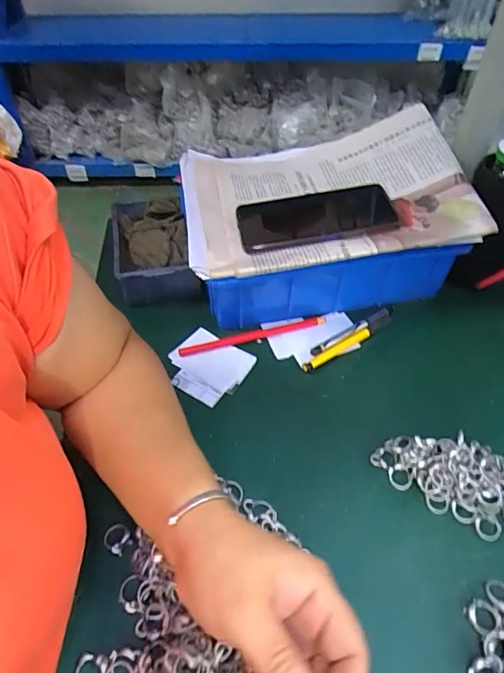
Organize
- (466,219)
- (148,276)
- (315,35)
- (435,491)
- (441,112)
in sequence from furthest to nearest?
(315,35)
(441,112)
(148,276)
(466,219)
(435,491)

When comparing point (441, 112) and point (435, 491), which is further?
point (441, 112)

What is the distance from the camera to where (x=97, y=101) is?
88.59 inches

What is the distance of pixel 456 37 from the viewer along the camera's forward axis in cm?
164.5

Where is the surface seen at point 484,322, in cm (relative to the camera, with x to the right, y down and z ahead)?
(27.3, -1.7, 52.7)

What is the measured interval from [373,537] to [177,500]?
192mm

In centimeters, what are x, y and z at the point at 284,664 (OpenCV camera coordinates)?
(1.5, 14.8, 20.3)

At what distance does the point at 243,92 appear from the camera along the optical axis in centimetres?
237.8

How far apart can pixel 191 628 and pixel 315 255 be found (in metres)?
0.319

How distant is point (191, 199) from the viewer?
51.4 centimetres

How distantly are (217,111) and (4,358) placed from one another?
250.3 centimetres

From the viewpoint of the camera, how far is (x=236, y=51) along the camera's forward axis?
2242 mm

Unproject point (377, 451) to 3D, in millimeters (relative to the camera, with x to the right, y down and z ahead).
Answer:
(114, 105, 408)

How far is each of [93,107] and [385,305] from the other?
2.254 m

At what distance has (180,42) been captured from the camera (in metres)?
2.471

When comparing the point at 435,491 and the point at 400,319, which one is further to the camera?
the point at 400,319

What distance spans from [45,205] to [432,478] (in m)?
0.355

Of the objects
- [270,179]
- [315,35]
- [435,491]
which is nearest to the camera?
[435,491]

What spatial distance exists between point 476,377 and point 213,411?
0.283 m

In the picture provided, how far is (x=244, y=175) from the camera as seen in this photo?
21.67 inches

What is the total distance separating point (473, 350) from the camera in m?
0.502

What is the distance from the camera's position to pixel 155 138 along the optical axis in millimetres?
2187

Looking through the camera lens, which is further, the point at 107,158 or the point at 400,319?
the point at 107,158
